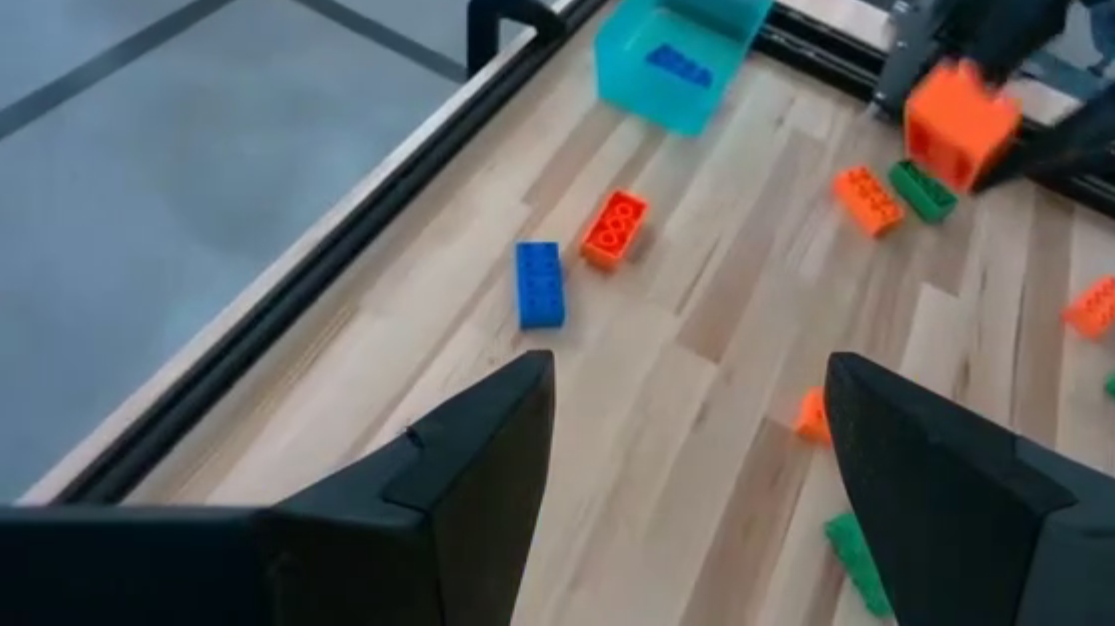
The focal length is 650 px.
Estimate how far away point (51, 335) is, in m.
1.273
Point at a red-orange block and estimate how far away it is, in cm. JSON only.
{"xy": [609, 237], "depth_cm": 50.4}
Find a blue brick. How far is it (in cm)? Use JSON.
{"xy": [543, 307], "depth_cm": 46.2}
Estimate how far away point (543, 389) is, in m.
0.095
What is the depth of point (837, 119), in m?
0.662
